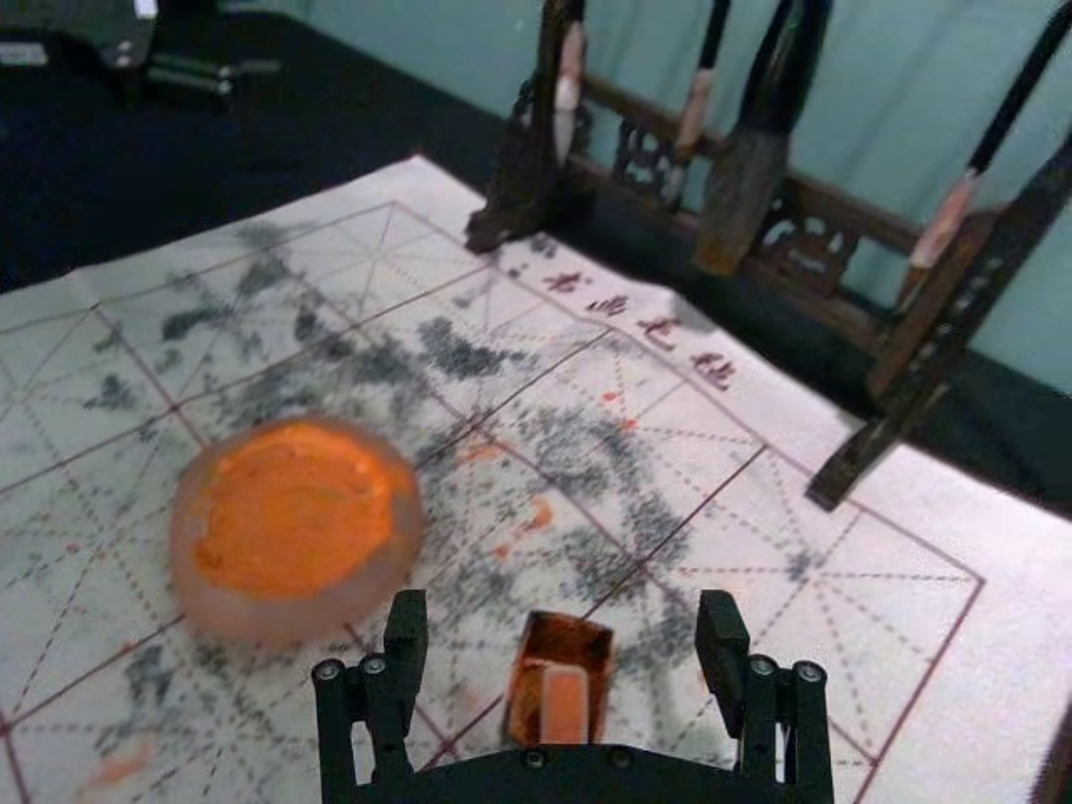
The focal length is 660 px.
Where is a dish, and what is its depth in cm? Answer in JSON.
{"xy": [253, 625], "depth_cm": 22.0}
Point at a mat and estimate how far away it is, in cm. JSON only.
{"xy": [838, 577], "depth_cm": 26.2}
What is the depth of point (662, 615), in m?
0.247
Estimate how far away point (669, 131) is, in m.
0.324
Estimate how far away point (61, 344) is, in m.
0.328
